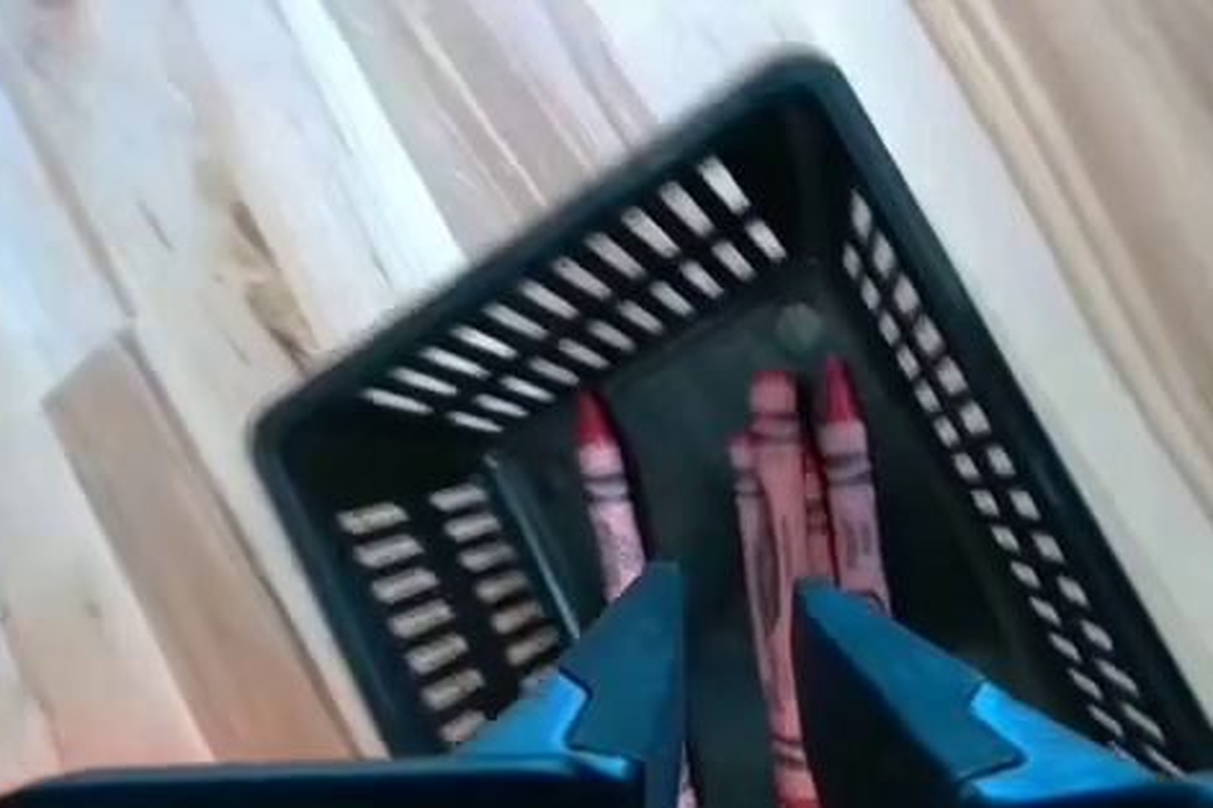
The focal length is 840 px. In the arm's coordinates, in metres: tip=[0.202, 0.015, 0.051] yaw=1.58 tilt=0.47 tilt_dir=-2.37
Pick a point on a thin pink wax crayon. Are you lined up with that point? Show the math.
Thin pink wax crayon: at (596, 441)
Going straight down, the gripper lands at: (827, 554)
Gap right in the picture ≈ -0.048 m
Gap up in the picture ≈ 0.021 m
Picture right, in the arm's axes = (cos(yaw), sin(yaw)) = (cos(1.58), sin(1.58)) = (-0.009, 1.000)
Picture up, in the arm's axes = (-sin(yaw), cos(yaw)) = (-1.000, -0.009)
Move = gap right × picture right + gap up × picture up = -0.048 × (-0.009, 1.000) + 0.021 × (-1.000, -0.009) = (-0.021, -0.048) m
Target = tip + move = (0.202, 0.015) + (-0.021, -0.048) = (0.181, -0.033) m
Distance to move = √((-0.021)² + (-0.048)²) = 0.052 m
Lined up (within 0.02 m)? 0.052 ≥ 0.02, so no
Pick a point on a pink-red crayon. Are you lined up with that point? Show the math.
Pink-red crayon: at (843, 433)
Going straight down, the gripper lands at: (827, 554)
Gap right in the picture ≈ 0.003 m
Gap up in the picture ≈ 0.023 m
Picture right, in the arm's axes = (cos(yaw), sin(yaw)) = (cos(1.58), sin(1.58)) = (-0.009, 1.000)
Picture up, in the arm's axes = (-sin(yaw), cos(yaw)) = (-1.000, -0.009)
Move = gap right × picture right + gap up × picture up = 0.003 × (-0.009, 1.000) + 0.023 × (-1.000, -0.009) = (-0.023, 0.003) m
Target = tip + move = (0.202, 0.015) + (-0.023, 0.003) = (0.179, 0.018) m
Distance to move = √((-0.023)² + 0.003²) = 0.023 m
Lined up (within 0.02 m)? 0.023 ≥ 0.02, so no
